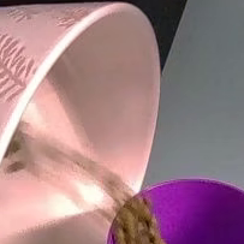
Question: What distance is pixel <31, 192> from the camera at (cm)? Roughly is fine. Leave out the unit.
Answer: 24

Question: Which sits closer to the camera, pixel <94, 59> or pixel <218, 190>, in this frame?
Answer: pixel <218, 190>

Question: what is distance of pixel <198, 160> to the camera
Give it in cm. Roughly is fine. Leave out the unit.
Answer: 75

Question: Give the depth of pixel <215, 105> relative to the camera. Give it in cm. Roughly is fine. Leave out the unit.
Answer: 76

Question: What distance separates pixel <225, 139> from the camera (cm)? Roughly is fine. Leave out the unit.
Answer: 74

